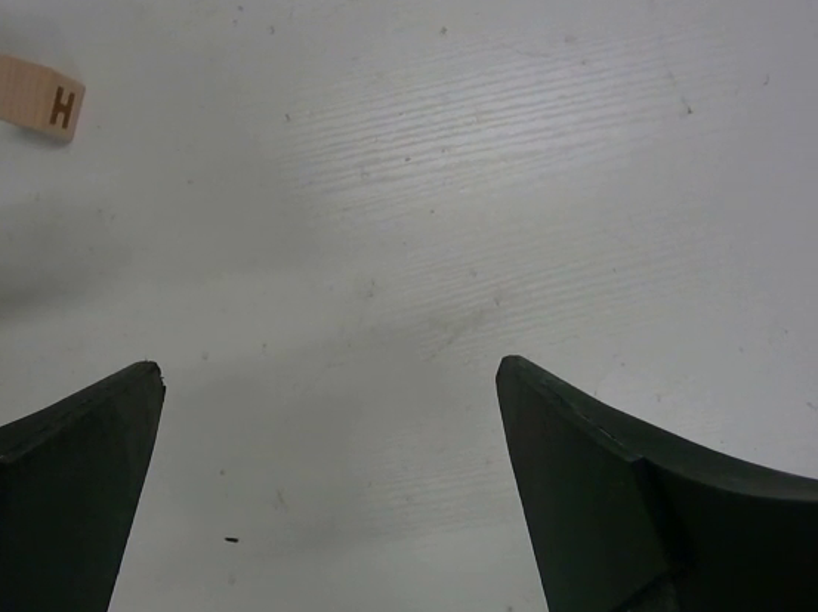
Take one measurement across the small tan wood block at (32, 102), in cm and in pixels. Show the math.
Real span ≈ 2.9 cm
Edge pixels: (25, 126), (43, 67)
Span in pixels = √((43 - 25)² + (126 - 67)²) = 62 px
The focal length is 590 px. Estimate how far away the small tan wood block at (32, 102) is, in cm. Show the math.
Depth = focal length × real span / span in pixels = 590 × 2.9 / 62 = 27.6 cm
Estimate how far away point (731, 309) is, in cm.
28.3
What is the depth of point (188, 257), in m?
0.30
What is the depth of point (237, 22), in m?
0.29
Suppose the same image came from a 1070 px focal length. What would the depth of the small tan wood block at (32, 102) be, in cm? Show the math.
Depth = focal length × real span / span in pixels = 1070 × 2.9 / 62 = 50.0 cm
